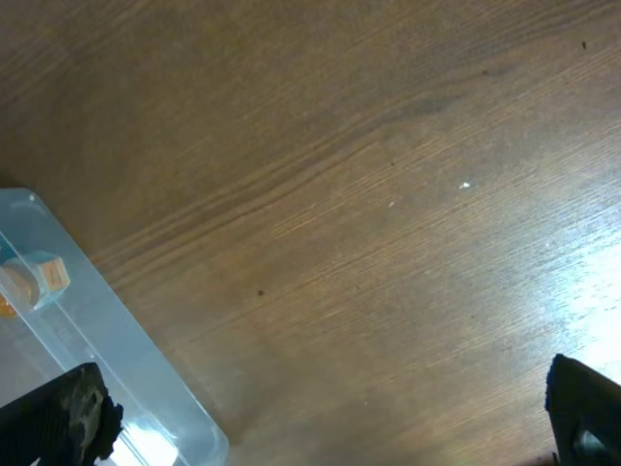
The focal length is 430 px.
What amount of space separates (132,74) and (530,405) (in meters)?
0.419

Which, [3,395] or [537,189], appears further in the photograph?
[3,395]

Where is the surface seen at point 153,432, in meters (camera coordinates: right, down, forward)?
(-0.137, 0.174, 0.372)

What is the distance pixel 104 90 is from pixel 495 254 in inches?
13.12

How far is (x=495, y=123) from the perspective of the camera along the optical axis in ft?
1.028

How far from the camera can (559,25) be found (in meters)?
0.297

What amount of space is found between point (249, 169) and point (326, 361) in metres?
0.172

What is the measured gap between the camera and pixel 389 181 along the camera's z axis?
1.080ft

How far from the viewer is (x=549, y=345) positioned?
13.46 inches

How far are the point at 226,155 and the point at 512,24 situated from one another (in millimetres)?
230

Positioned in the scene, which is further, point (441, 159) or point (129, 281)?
point (129, 281)

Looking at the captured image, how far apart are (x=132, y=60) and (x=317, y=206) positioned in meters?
0.184

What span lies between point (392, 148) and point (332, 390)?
0.682 ft

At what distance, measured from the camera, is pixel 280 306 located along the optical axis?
358 mm

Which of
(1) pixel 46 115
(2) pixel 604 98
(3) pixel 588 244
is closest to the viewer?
(2) pixel 604 98

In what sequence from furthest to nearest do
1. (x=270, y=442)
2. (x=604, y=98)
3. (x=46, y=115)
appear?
(x=270, y=442) > (x=46, y=115) > (x=604, y=98)

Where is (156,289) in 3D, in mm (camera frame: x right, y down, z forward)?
(-132, 49, 366)

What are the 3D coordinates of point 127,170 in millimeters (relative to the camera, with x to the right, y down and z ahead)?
(-150, -51, 348)

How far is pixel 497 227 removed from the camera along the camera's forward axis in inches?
12.90

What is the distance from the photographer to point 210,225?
0.350 meters

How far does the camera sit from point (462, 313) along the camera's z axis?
1.127 feet

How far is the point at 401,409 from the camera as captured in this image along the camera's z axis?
0.365m

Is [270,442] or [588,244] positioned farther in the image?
[270,442]
